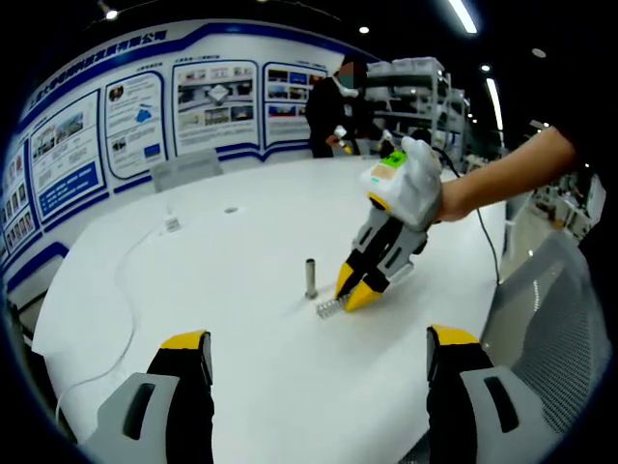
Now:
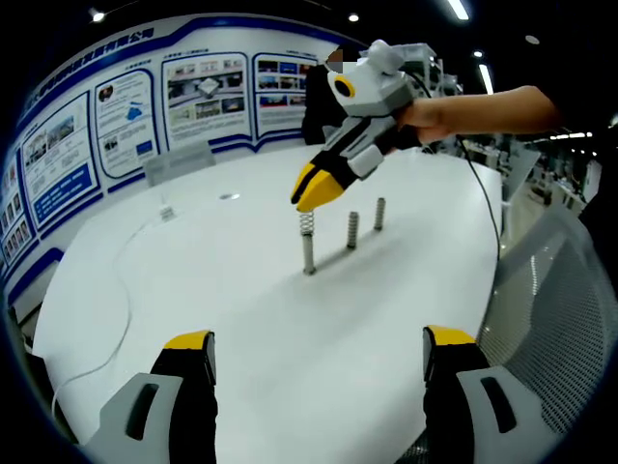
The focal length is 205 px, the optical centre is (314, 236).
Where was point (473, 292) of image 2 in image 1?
[470, 319]
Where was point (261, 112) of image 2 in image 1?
[269, 122]
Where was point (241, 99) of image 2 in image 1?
[251, 107]
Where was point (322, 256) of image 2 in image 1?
[323, 281]
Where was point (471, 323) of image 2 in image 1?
hidden
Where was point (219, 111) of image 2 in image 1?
[228, 119]
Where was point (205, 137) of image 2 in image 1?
[213, 144]
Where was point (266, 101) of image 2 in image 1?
[275, 110]
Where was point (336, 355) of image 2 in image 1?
[333, 378]
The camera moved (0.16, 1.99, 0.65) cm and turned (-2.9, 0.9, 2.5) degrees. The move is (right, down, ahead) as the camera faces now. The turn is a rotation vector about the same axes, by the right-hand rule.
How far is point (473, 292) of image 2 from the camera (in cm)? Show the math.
Match in image 1: (470, 319)
Lens distortion: too large to triangulate
Depth ≈ 21.0 cm
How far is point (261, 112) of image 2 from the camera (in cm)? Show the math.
Match in image 1: (269, 122)
Lens distortion: too large to triangulate
Depth ≈ 198.6 cm
